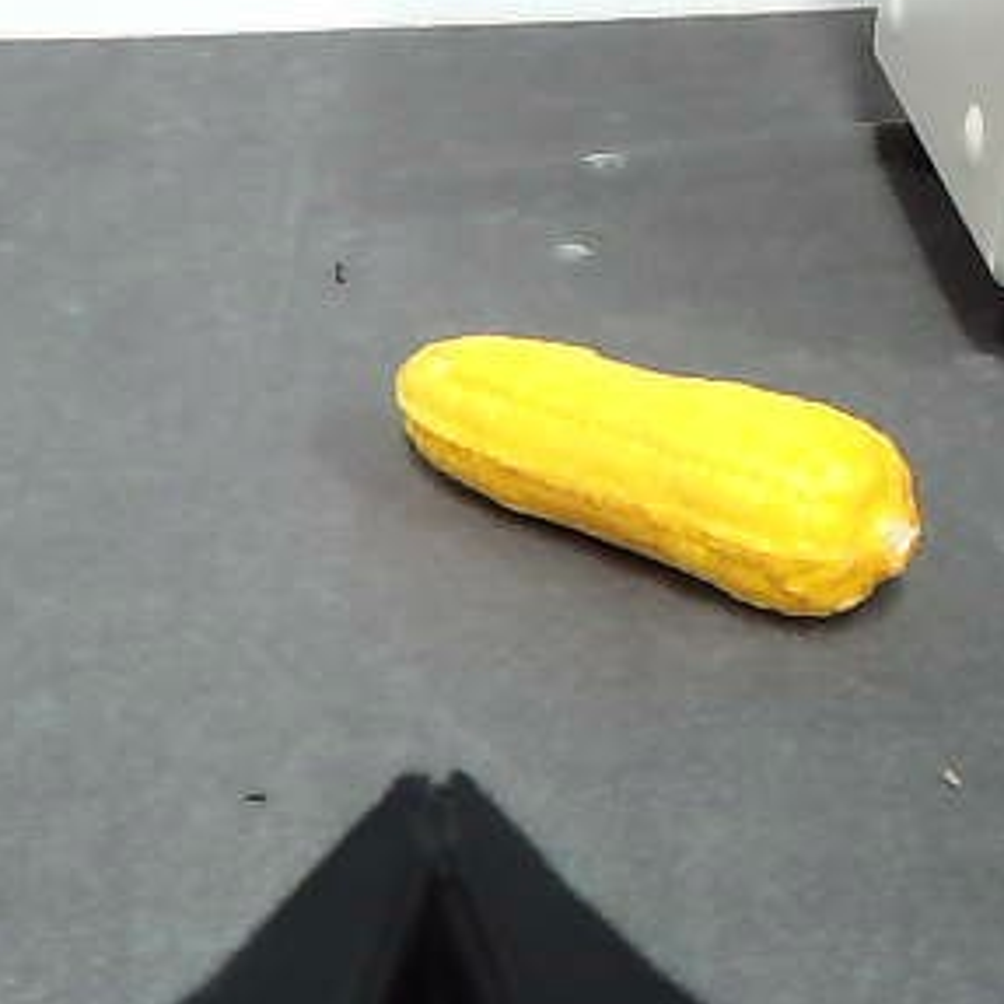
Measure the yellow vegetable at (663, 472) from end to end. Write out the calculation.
Actual size ≈ 12.9 cm
Edge pixels: (400, 407), (916, 536)
Size in the image = sqrt((916 - 400)^2 + (536 - 407)^2) = 532 px
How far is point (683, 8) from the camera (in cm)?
75.6
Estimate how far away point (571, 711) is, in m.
0.33
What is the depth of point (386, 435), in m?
0.43
